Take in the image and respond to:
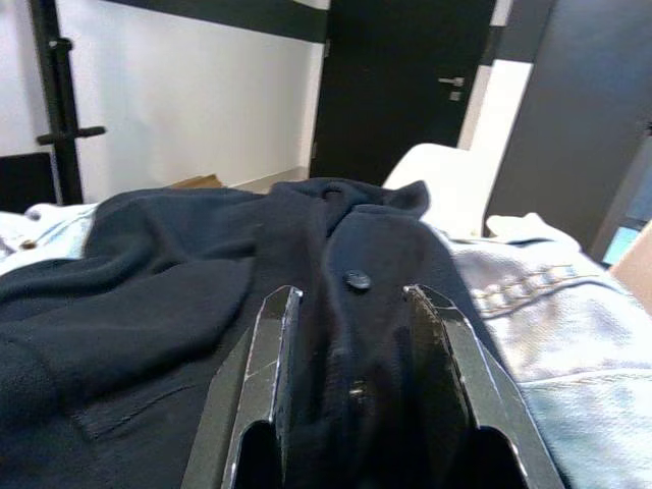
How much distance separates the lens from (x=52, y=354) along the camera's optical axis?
0.106m

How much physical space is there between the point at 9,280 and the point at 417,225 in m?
0.167

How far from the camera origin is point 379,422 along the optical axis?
8.8 cm

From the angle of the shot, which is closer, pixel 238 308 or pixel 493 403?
pixel 493 403

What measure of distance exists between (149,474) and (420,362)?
63 millimetres

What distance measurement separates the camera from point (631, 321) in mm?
126

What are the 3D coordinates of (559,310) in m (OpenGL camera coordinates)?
(0.075, -0.022, -0.135)

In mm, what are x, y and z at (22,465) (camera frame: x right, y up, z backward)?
(-70, -50, -94)

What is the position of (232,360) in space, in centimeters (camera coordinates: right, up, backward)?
(-1.8, -2.1, -7.5)

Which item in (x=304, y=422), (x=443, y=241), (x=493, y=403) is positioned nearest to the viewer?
(x=493, y=403)

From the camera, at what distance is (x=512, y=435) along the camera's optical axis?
0.197 feet

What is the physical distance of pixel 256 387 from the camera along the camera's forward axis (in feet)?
0.222

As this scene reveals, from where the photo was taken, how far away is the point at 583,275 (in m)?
0.144

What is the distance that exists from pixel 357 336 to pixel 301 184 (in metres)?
0.171

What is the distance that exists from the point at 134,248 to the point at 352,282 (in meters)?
0.137

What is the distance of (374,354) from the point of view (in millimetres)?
100

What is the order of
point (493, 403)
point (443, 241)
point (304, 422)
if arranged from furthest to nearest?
point (443, 241), point (304, 422), point (493, 403)

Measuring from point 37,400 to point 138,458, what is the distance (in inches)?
1.16

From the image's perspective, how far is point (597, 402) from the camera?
10.5 centimetres

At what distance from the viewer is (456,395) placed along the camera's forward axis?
0.068 m

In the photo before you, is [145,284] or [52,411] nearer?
[52,411]
